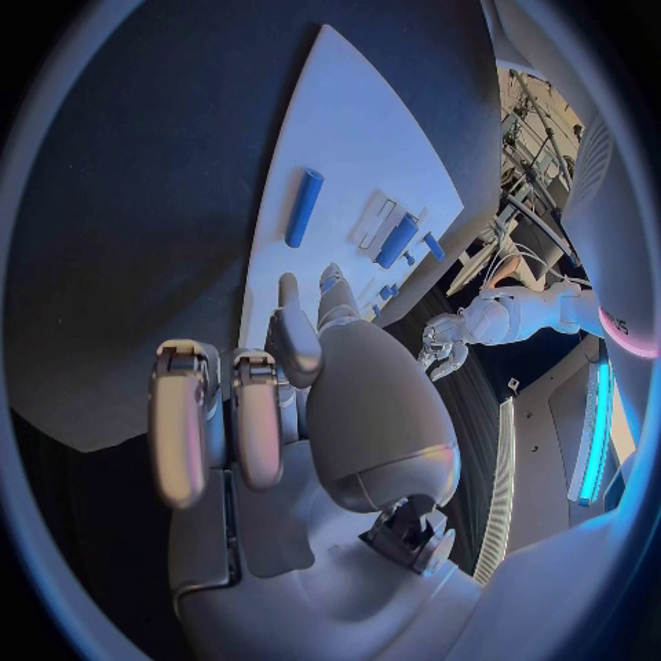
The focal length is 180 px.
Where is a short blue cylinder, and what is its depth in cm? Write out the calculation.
Position in the image: (398, 240)
Edge pixels: (380, 263), (412, 219)
Apparent span = sqrt((412 - 380)**2 + (263 - 219)**2) = 54 px
Actual span ~ 5.9 cm
Distance from the camera = focal length * actual span / apparent span = 180 * 5.9 / 54 = 19.7 cm
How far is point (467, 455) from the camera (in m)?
1.324
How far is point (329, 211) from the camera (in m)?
0.152
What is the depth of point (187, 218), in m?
0.093
